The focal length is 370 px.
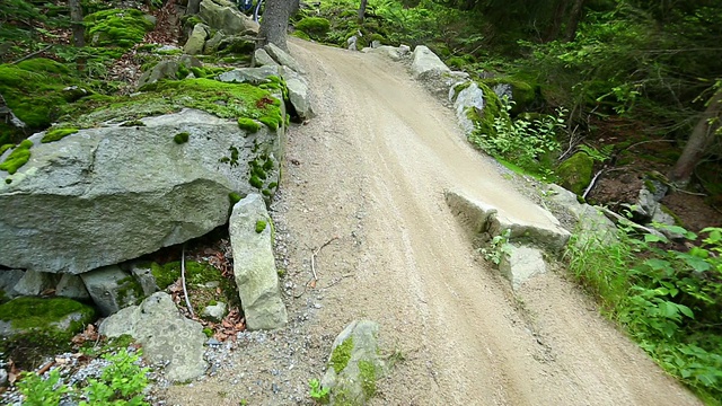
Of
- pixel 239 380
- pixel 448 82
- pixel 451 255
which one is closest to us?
pixel 239 380

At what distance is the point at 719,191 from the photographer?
10.0m

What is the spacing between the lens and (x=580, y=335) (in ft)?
16.4

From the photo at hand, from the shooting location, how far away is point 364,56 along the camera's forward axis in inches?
567

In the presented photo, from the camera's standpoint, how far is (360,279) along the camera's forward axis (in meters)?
5.05

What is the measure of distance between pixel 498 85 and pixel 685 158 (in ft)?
18.0

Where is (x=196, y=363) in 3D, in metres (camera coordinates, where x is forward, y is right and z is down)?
(4.01, -1.79, 1.75)

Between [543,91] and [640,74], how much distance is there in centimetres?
301

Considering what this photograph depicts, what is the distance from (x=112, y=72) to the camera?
27.1 ft

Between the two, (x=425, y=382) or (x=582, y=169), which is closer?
(x=425, y=382)

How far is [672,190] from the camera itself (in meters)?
9.81

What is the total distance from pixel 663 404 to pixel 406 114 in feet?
25.5

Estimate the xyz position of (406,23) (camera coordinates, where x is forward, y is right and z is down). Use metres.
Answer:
(17.31, 2.15, -8.46)

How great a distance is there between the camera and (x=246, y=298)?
451 centimetres

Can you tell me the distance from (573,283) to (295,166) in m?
5.07

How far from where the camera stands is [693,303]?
5.68m

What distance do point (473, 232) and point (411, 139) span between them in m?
3.32

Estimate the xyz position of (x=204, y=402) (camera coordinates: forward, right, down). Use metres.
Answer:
(3.67, -1.55, 1.98)

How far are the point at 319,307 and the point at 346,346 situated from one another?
32.0 inches

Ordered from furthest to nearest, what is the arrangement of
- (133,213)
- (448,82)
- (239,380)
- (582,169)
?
(448,82) → (582,169) → (133,213) → (239,380)

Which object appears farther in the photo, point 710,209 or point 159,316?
point 710,209

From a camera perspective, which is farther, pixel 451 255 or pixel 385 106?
pixel 385 106

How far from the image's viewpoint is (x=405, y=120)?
9.67 meters
